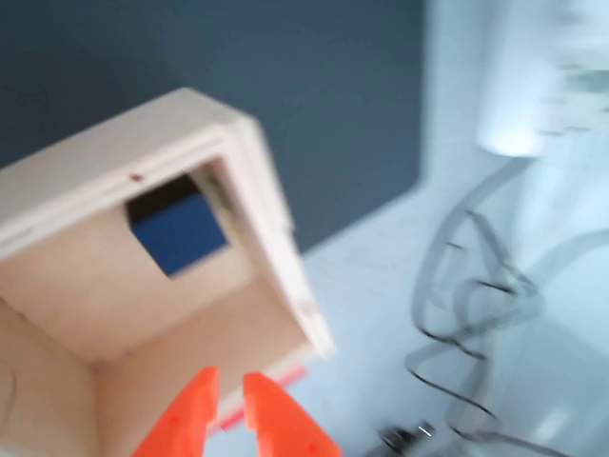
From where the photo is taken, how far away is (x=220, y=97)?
216 mm

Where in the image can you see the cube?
(182, 233)

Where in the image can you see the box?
(257, 220)
